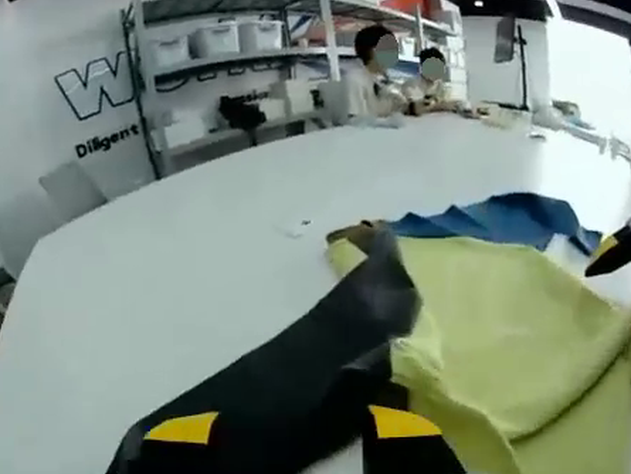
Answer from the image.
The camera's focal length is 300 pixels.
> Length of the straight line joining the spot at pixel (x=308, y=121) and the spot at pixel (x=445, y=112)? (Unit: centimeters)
The spot at pixel (x=308, y=121) and the spot at pixel (x=445, y=112) are 151.7 centimeters apart.
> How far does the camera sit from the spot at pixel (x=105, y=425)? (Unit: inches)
From where the picture was taken, the spot at pixel (x=105, y=425) is about 5.9 inches away.
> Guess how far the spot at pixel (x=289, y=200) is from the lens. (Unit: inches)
In camera coordinates, the spot at pixel (x=289, y=200) has a depth of 18.8 inches.
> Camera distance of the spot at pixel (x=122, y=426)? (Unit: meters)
The spot at pixel (x=122, y=426) has a depth from the camera of 0.151 meters.
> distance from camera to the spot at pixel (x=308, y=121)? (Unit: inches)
The distance from the camera to the spot at pixel (x=308, y=121) is 110.3 inches.
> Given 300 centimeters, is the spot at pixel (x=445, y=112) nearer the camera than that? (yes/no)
yes
